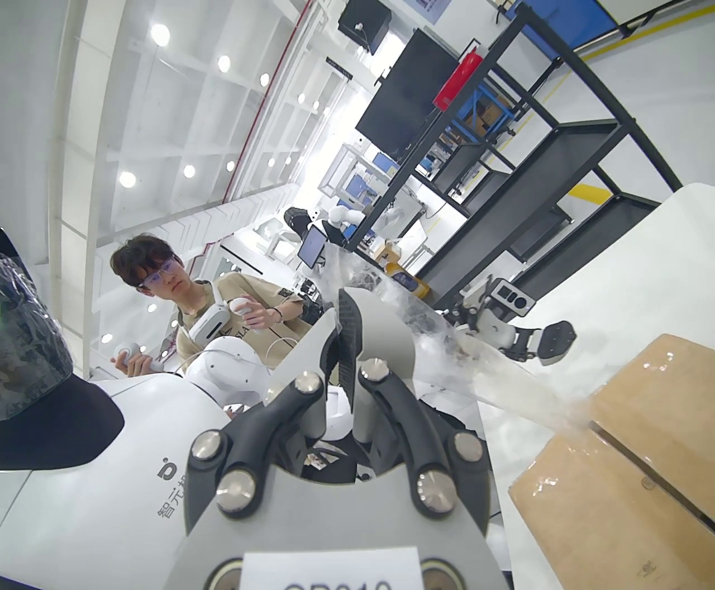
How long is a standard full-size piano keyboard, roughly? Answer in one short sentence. A standard 88-key piano keyboard is about 1.2 metres long.
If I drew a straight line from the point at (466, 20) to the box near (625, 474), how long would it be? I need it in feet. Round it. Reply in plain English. I get 14 ft.
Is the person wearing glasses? Yes, the person is wearing glasses.
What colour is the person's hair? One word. Black
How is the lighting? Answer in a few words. Bright indoor ceiling lighting
